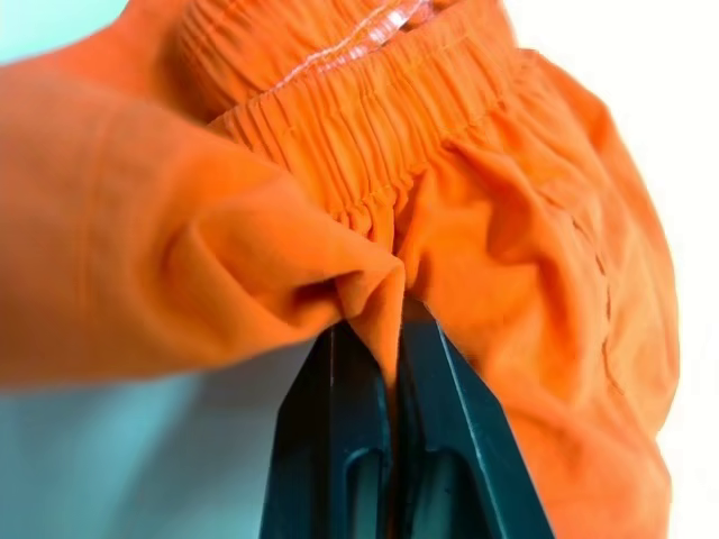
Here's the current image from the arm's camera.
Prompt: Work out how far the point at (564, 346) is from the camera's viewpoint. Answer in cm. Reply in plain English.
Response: It's about 10.3 cm away.

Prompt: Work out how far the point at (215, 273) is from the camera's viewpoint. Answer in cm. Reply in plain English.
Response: It's about 6.1 cm away.

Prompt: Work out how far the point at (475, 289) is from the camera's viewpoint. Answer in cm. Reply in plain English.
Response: It's about 9.7 cm away.

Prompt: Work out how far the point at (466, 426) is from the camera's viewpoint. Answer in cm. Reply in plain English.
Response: It's about 6.1 cm away.

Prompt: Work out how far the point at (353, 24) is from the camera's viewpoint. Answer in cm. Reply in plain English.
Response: It's about 9.2 cm away.

